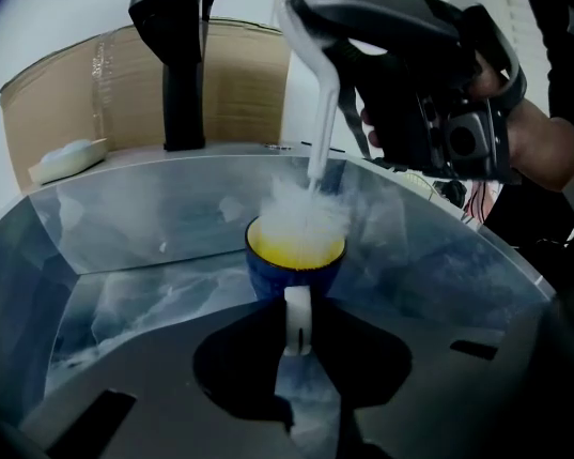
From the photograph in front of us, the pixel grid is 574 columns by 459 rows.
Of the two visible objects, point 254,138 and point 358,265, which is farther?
point 254,138

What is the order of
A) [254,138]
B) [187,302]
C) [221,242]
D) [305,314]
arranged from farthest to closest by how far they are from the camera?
1. [254,138]
2. [221,242]
3. [187,302]
4. [305,314]

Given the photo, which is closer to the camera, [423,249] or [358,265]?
[423,249]

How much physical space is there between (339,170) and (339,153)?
0.057 metres

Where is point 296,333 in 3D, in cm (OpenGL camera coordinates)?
(0.6, -6.7, -9.6)

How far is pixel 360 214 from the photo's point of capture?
20.0 centimetres

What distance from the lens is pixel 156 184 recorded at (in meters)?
0.129

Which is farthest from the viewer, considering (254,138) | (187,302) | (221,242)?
(254,138)

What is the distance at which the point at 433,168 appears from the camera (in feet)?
0.311

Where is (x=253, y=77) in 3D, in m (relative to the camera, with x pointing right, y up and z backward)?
(-0.057, 0.241, -0.195)

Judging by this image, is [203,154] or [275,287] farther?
[203,154]

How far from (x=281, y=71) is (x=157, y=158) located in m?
0.241

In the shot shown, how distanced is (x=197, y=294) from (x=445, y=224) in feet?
0.846

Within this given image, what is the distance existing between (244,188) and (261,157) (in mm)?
38

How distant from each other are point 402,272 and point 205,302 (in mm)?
219

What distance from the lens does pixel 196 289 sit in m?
0.169

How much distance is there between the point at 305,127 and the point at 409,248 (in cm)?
51.4

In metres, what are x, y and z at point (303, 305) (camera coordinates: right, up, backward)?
(0.010, -0.048, -0.098)

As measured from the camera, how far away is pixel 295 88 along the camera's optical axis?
39.9 centimetres

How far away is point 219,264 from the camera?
0.199m

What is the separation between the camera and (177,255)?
185mm

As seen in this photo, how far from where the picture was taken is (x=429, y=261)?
5.02 inches

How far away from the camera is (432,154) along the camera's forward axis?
0.091 meters
